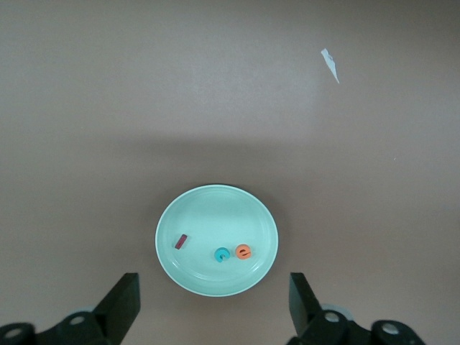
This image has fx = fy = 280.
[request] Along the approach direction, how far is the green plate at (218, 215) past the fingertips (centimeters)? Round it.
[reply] Around 29 centimetres forward.
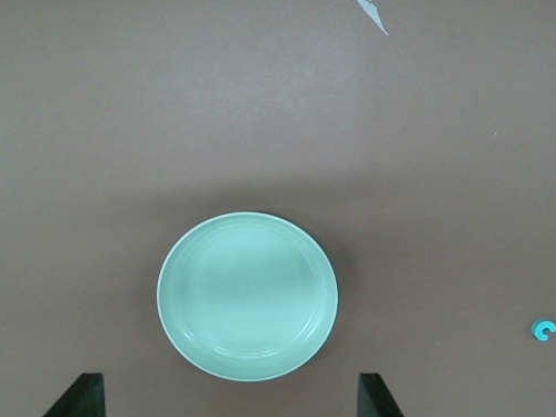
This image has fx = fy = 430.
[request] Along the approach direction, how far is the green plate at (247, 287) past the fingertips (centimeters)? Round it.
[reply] Around 32 centimetres forward.
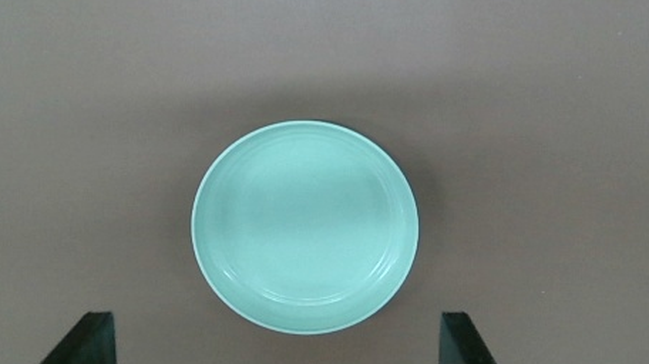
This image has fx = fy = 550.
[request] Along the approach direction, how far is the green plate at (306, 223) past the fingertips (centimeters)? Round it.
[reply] Around 33 centimetres forward.
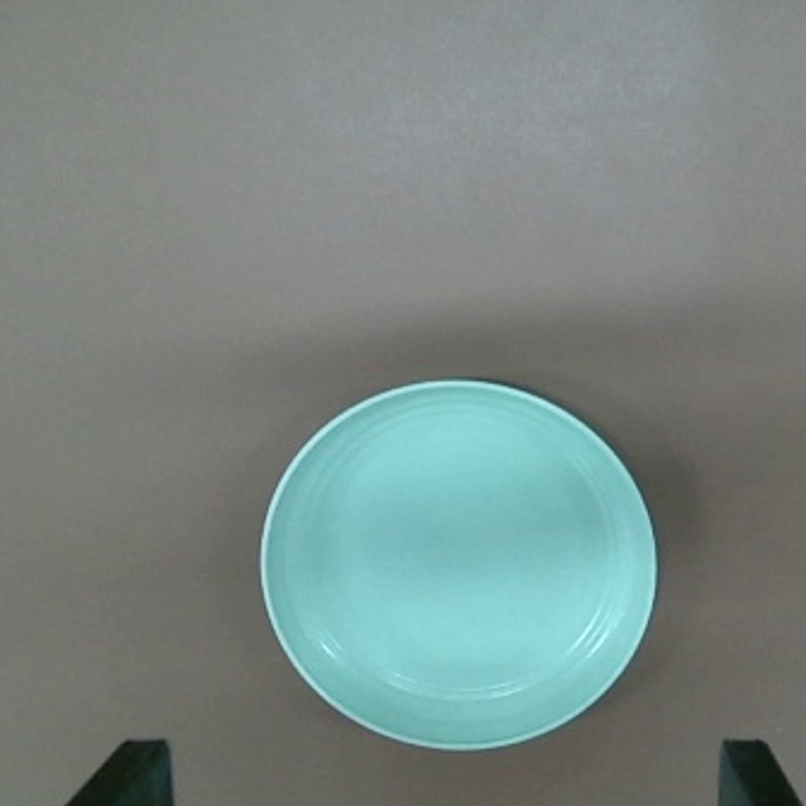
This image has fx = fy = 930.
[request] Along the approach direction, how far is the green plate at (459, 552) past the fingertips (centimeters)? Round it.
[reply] Around 31 centimetres forward.
